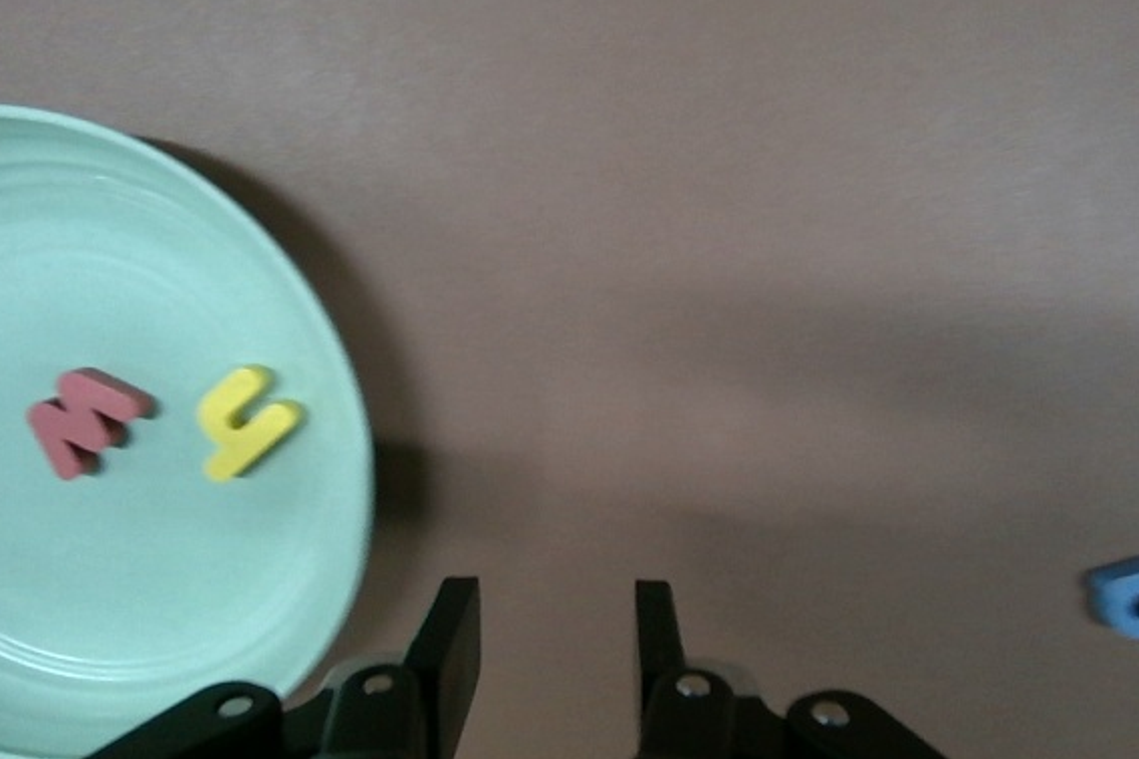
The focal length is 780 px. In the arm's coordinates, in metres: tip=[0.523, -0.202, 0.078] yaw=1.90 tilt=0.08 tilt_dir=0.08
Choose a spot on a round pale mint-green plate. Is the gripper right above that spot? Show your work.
Round pale mint-green plate: at (135, 585)
Going straight down, the gripper lands at: (575, 504)
Gap right in the image: about -0.144 m
Gap up in the image: about -0.024 m
Image right, in the arm's axes = (cos(yaw), sin(yaw)) = (cos(1.90), sin(1.90)) = (-0.323, 0.946)
Image up, in the arm's axes = (-sin(yaw), cos(yaw)) = (-0.946, -0.323)
Move = gap right * image right + gap up * image up = -0.144 * (-0.323, 0.946) + (-0.024) * (-0.946, -0.323) = (0.069, -0.128) m
Goal = tip + move = (0.523, -0.202) + (0.069, -0.128) = (0.592, -0.330) m
Length of the move = sqrt(0.069^2 + (-0.128)^2) = 0.145 m
Lined up (within 0.02 m)? 0.145 >= 0.02, so no
